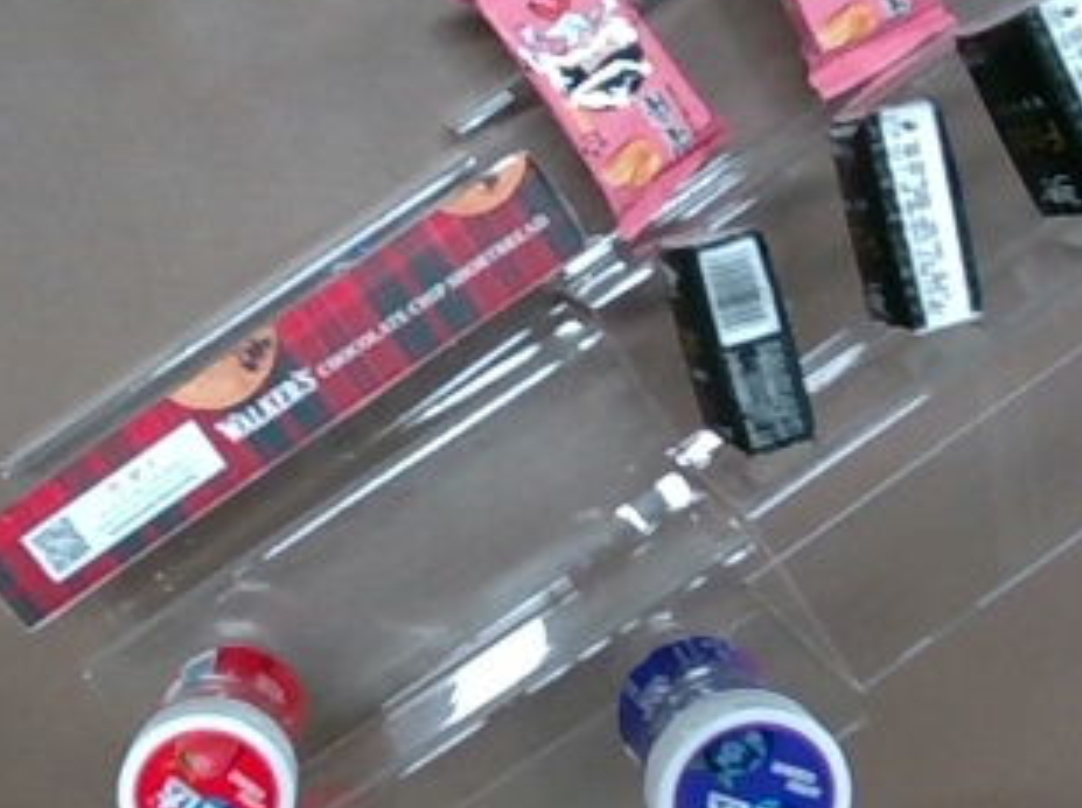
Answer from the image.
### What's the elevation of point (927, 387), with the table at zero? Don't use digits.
zero centimetres

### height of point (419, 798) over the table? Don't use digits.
two centimetres

